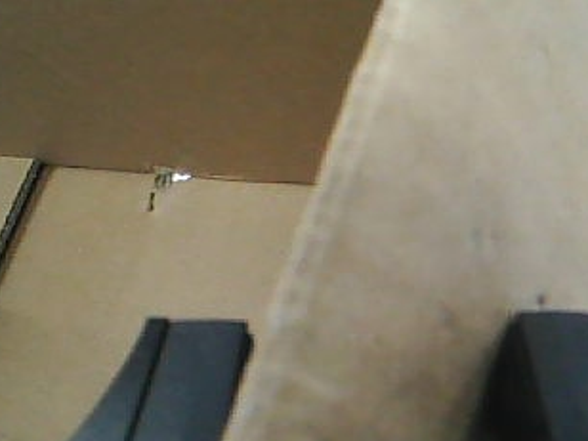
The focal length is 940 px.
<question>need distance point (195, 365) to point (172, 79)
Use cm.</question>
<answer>About 24.0 centimeters</answer>
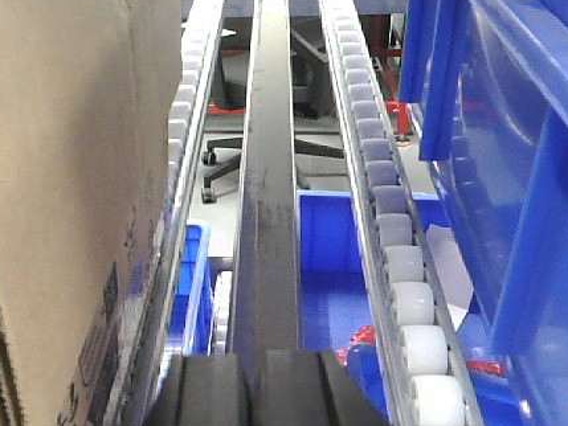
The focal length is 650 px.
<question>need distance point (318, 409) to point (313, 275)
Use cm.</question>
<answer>About 116.1 centimeters</answer>
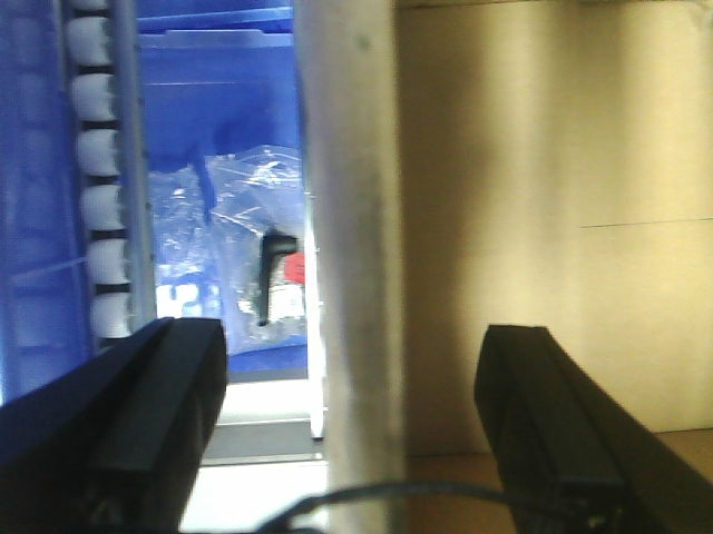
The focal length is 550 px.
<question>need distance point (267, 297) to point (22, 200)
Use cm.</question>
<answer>About 57.0 centimeters</answer>
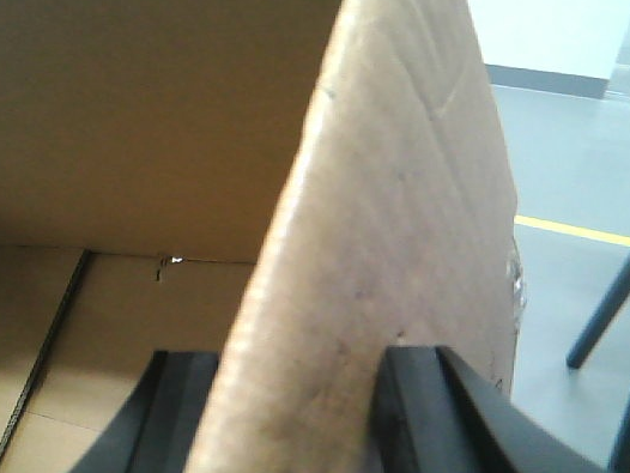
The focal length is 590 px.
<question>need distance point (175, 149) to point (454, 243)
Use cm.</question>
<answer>About 16.1 centimeters</answer>
